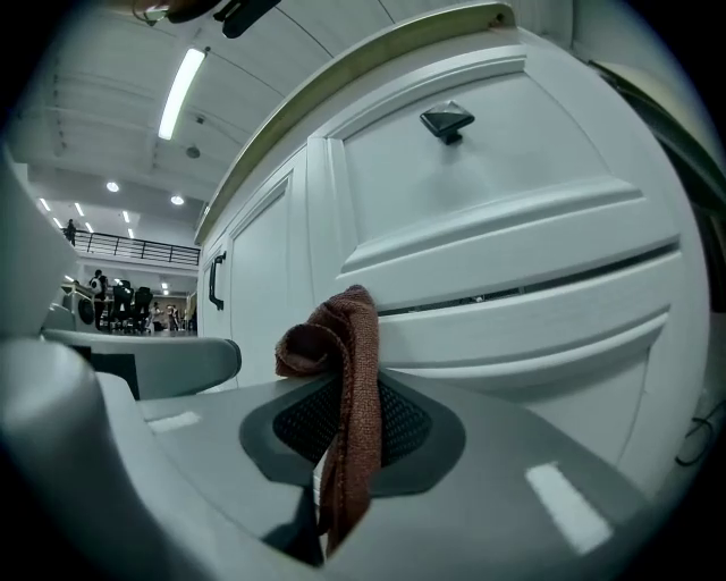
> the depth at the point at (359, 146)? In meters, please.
Around 0.137 m
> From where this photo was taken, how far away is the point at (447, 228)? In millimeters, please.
Around 92 mm
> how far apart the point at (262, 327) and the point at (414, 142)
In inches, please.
Around 10.2 in
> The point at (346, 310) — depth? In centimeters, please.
Around 10.2 cm
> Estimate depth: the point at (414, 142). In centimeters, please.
Around 10.9 cm
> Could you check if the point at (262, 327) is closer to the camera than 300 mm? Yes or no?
Yes
